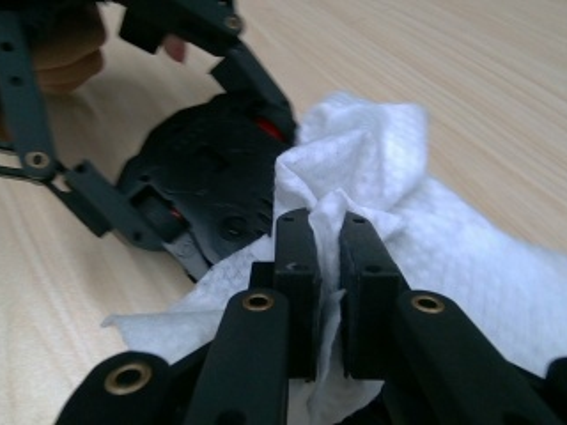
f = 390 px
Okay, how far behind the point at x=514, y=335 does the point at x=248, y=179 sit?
My estimate is 32 mm.
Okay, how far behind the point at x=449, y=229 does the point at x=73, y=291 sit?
My estimate is 23 mm.
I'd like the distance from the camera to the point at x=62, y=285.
The depth is 148 mm.
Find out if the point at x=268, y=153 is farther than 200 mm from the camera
no
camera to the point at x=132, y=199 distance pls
It's roughly 134 mm from the lens.
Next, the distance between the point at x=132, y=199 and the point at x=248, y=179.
It's about 42 mm.
